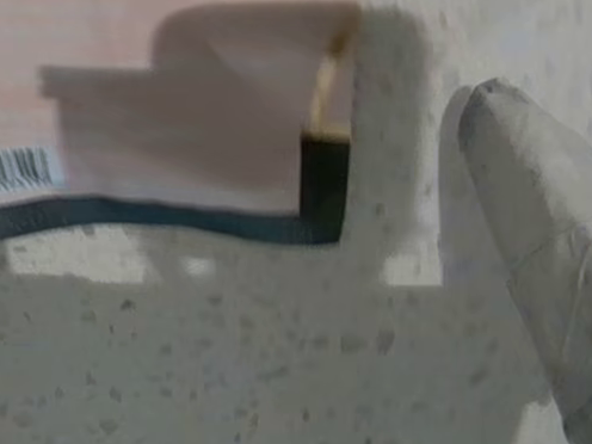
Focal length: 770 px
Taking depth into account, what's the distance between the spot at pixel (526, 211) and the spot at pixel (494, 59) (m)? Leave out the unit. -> 0.035
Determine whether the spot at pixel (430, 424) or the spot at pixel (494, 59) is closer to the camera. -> spot at pixel (494, 59)
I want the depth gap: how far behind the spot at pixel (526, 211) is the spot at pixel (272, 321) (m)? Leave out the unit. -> 0.045
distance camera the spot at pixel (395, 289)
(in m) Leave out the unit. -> 0.151
